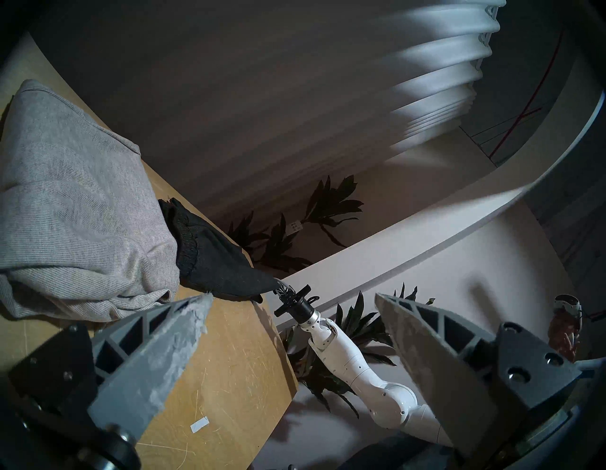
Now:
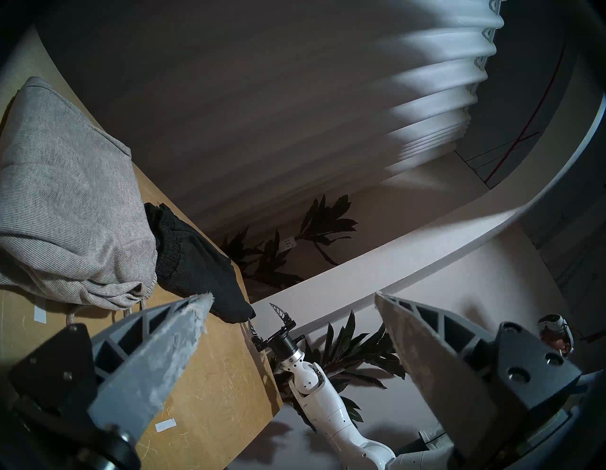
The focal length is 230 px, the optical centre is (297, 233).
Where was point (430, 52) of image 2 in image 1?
[434, 28]
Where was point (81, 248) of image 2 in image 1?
[107, 266]
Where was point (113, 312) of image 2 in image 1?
hidden
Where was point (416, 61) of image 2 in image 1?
[420, 37]
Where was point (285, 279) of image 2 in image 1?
[292, 263]
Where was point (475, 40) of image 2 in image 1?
[478, 16]
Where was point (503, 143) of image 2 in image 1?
[507, 119]
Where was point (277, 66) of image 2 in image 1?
[278, 46]
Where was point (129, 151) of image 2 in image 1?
[137, 149]
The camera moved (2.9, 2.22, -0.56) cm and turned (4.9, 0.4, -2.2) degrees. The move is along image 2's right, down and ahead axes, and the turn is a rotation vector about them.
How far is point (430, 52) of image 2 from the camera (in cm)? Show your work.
Same point in image 1: (434, 28)
Lens distortion: too large to triangulate
Depth by eye ≈ 109.3 cm
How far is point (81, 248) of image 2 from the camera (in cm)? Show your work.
Same point in image 1: (107, 266)
Lens distortion: too large to triangulate
Depth by eye ≈ 17.3 cm
